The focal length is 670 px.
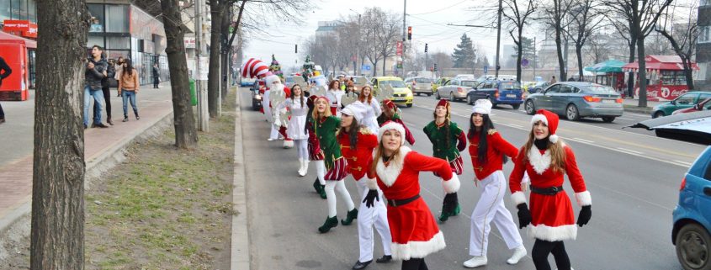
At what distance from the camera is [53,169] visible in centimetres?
429

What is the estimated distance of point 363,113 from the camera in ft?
27.2

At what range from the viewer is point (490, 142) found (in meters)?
6.68

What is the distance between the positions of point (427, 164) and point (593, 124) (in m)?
20.5

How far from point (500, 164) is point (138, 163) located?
6.36m

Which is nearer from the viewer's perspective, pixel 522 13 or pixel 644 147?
pixel 644 147

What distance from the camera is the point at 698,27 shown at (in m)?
48.2

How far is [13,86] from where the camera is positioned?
23469mm

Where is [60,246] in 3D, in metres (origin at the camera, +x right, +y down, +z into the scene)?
(-1.90, 0.72, 4.33)

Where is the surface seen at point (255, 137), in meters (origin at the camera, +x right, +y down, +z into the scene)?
(-2.72, 0.07, 18.27)

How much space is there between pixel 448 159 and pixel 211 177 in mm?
4340

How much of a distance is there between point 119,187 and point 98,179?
1.42 feet

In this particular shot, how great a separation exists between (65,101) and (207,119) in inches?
513

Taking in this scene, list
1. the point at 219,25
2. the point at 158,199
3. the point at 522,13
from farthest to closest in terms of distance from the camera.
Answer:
the point at 522,13, the point at 219,25, the point at 158,199

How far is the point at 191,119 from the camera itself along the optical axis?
13.3m

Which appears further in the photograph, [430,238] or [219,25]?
[219,25]

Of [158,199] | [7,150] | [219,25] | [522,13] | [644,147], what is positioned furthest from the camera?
[522,13]

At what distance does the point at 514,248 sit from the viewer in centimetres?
670

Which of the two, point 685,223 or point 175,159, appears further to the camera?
point 175,159

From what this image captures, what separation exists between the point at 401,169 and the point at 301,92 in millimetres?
8152

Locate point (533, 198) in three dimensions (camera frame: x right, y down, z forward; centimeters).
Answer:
(145, 52, 545)

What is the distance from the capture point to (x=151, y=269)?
222 inches

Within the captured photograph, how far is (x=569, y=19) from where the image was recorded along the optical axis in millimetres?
58031
